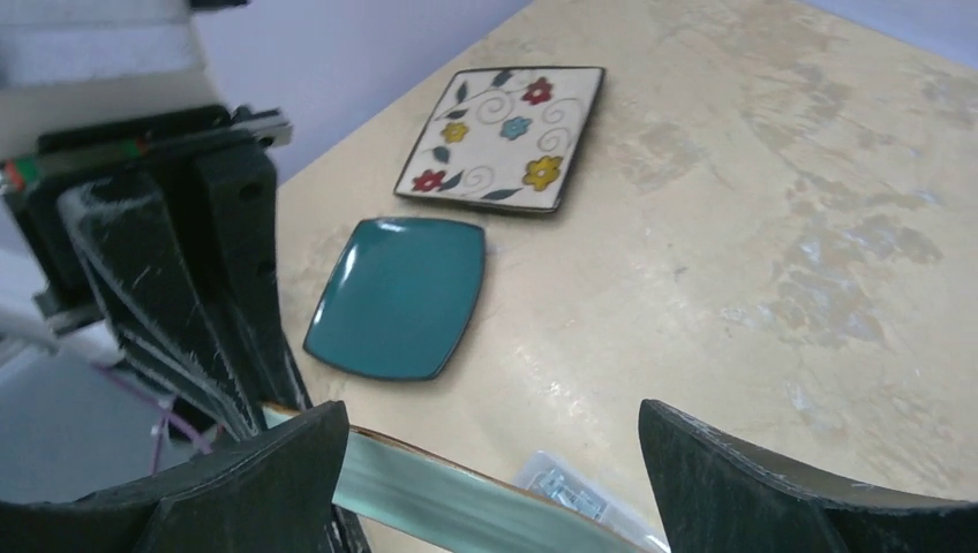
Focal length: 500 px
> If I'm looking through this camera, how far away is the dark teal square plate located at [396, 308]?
521 millimeters
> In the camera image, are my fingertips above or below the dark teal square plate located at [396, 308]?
below
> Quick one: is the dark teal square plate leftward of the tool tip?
yes
